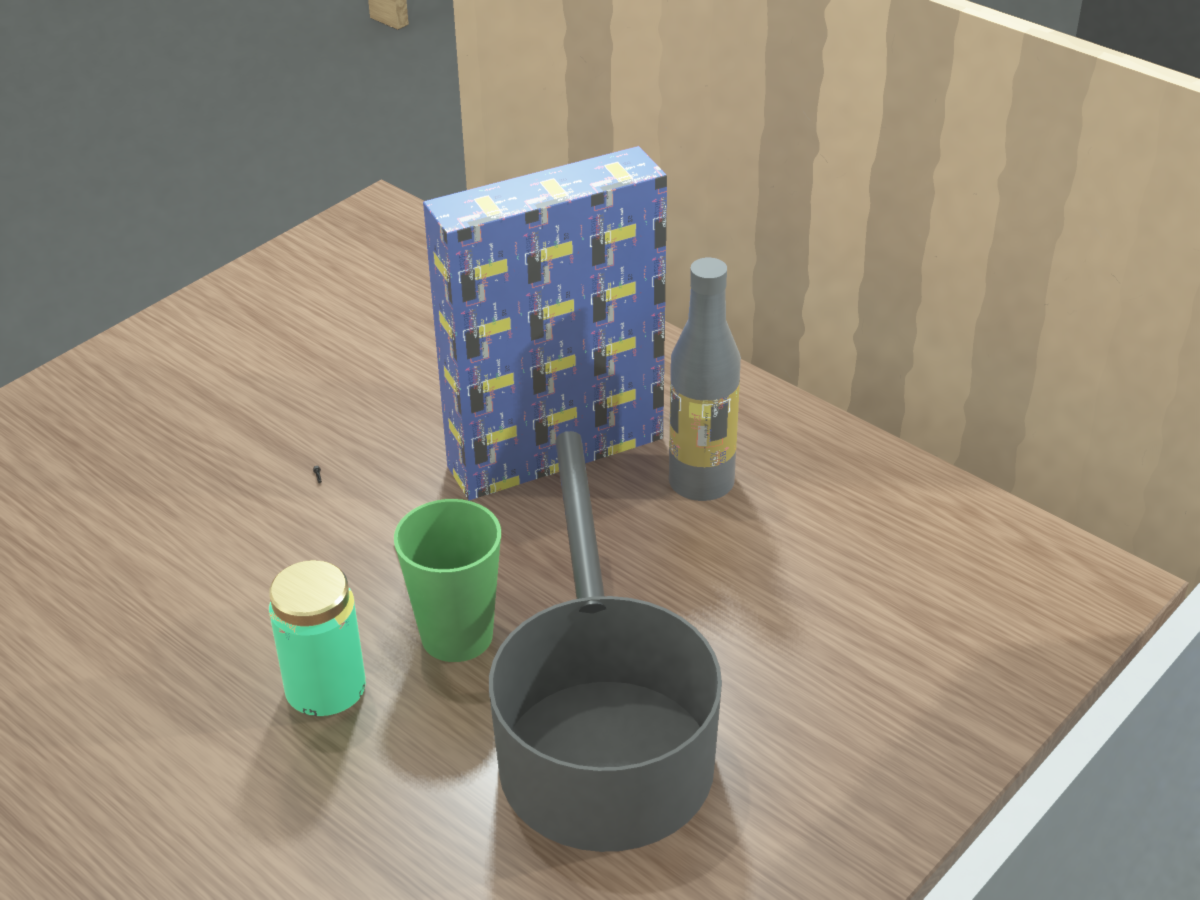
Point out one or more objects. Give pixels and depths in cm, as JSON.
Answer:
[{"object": "pot", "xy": [603, 704], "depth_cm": 136.0}, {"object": "bottle", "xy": [704, 391], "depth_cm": 146.6}]

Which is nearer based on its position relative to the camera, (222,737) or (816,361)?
(222,737)

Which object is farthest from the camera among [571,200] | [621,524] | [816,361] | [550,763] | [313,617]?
[816,361]

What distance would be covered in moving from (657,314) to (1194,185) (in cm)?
46.2

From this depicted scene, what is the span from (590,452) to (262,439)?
1.019ft

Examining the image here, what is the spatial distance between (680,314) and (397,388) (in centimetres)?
41.4

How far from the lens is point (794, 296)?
5.969 feet

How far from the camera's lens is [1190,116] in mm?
1403

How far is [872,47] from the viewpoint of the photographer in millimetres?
1586

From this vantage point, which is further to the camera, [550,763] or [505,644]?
[505,644]

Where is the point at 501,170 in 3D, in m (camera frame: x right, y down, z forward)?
(-0.117, -0.332, 2.049)

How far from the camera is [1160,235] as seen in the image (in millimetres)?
1478

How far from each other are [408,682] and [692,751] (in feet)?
0.902

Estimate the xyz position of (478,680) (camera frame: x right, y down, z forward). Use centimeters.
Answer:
(-9.8, 18.5, 138.6)

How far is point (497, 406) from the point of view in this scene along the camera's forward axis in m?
1.498

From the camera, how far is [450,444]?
5.091 ft

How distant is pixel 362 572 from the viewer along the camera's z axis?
148.3 cm

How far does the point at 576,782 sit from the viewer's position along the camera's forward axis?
1.207 m
